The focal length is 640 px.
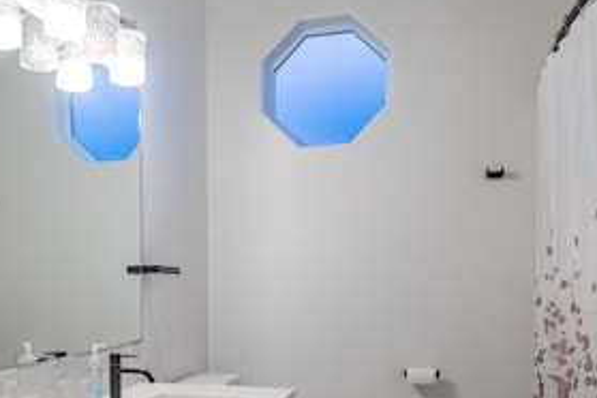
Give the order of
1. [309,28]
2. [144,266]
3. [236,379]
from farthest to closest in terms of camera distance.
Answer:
1. [309,28]
2. [236,379]
3. [144,266]

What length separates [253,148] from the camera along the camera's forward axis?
309 centimetres

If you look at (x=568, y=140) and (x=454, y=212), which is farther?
(x=454, y=212)

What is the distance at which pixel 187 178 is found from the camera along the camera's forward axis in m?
2.82

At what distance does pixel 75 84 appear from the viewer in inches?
72.2

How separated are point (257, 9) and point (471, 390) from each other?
200 centimetres

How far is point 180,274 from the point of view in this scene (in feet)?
8.78

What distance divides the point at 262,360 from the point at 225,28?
160 centimetres

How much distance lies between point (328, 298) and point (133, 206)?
3.61 ft

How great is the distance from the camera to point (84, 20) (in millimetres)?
1822

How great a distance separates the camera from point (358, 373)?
2877 mm

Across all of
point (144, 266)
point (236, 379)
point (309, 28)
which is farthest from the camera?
point (309, 28)

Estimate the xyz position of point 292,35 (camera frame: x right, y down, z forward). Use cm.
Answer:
(-5, -75, 316)

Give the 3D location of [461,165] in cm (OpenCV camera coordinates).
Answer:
(68, -12, 292)

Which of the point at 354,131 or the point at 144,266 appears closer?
the point at 144,266

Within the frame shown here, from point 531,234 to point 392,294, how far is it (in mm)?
611

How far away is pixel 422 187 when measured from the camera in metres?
2.93

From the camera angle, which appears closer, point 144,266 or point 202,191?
point 144,266

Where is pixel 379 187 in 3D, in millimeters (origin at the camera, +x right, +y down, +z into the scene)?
(347, -37, 2968)

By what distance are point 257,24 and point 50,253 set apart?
5.91 ft

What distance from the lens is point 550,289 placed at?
2.46 m

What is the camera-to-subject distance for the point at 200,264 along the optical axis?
294 centimetres

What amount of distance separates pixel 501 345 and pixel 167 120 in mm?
1695
